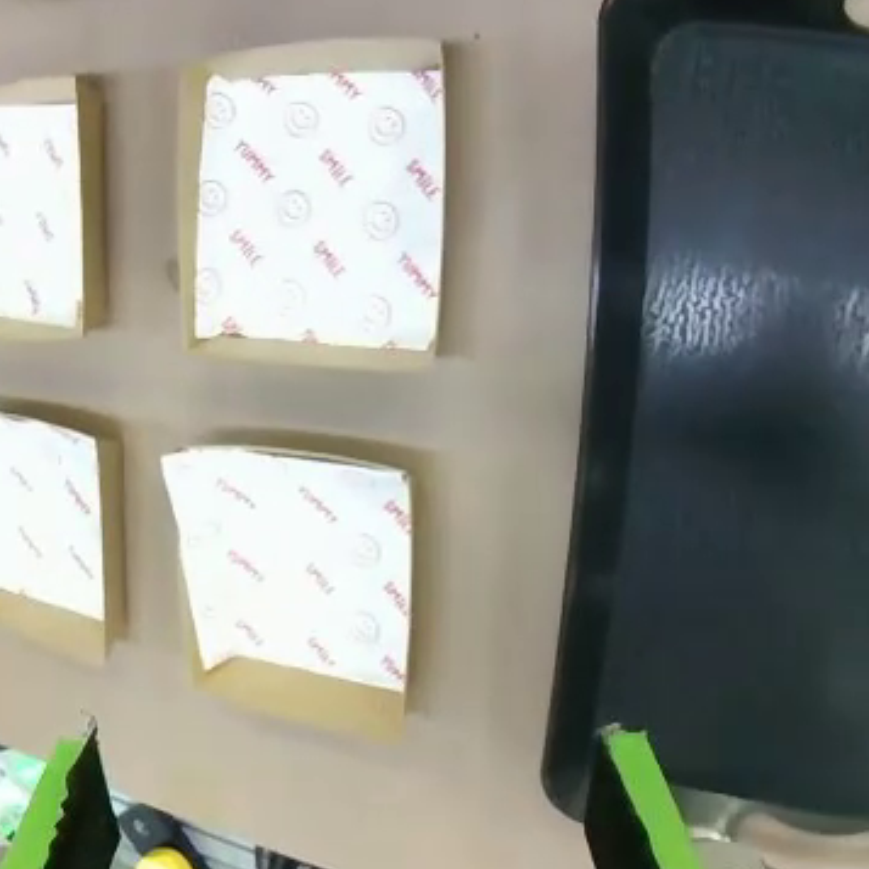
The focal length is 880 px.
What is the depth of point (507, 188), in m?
0.366
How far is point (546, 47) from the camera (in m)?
0.339
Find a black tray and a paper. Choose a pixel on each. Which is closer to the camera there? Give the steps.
Black tray: pixel (841, 570), depth: about 34.2 cm
Paper: pixel (293, 541), depth: about 46.2 cm
Depths: 34.2 < 46.2
Closer to the camera: black tray
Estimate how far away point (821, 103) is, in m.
0.292
